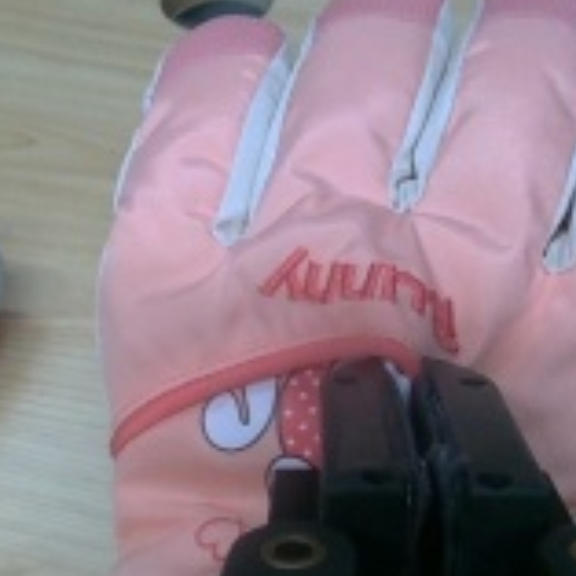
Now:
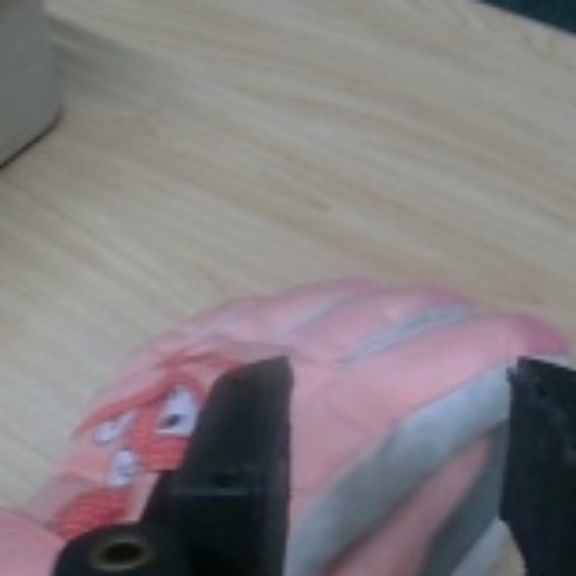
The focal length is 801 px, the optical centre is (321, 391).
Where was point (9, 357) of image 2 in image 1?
out of view
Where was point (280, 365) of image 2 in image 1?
moved
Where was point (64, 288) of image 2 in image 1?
out of view
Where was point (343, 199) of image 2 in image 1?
out of view
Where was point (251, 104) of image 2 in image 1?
out of view
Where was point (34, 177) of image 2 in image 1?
out of view
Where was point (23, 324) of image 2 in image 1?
out of view
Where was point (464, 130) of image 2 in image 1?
out of view
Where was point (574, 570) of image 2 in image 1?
on the gripper
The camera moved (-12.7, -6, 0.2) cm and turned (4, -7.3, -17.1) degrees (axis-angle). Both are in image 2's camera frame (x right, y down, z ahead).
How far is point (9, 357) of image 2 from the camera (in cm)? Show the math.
Same point in image 1: out of view, so can't triangulate
Depth ≈ 28.8 cm
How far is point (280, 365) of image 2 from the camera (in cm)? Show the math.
Same point in image 1: it moved, so can't triangulate
Depth ≈ 11.2 cm
